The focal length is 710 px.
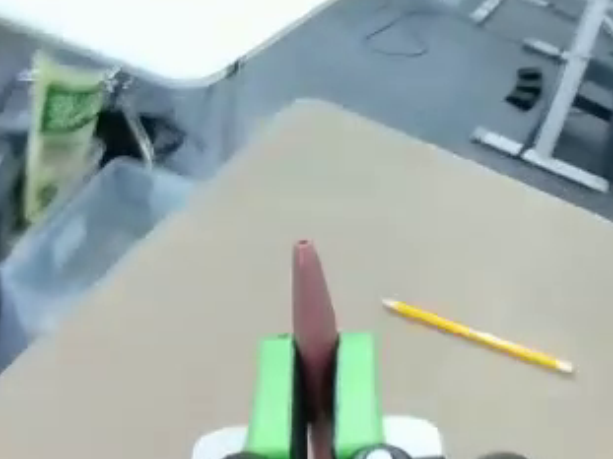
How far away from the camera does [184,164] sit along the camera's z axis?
7.278 feet

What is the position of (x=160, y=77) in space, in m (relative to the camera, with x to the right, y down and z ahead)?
(-0.181, -0.186, 0.858)

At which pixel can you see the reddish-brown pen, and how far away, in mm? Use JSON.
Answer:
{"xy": [312, 296], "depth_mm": 142}

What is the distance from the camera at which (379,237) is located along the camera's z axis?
2.264 ft

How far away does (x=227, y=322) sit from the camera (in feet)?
1.928

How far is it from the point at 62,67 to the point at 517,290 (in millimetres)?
1393

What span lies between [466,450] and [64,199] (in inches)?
57.76

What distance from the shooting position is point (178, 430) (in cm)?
50.5

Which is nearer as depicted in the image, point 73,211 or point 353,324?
point 353,324

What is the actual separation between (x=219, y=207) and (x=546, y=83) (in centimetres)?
260.3

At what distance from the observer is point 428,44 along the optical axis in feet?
10.063

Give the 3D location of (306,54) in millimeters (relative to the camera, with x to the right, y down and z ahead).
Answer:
(-1, -706, 2828)

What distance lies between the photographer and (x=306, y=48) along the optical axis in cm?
286.5

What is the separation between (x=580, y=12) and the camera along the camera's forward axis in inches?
144.78

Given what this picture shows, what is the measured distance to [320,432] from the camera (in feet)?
0.466

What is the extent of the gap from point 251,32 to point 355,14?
2345mm

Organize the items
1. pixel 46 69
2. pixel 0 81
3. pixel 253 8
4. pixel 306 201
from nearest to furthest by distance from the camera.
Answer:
pixel 306 201, pixel 253 8, pixel 46 69, pixel 0 81

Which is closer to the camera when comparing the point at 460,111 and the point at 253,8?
the point at 253,8
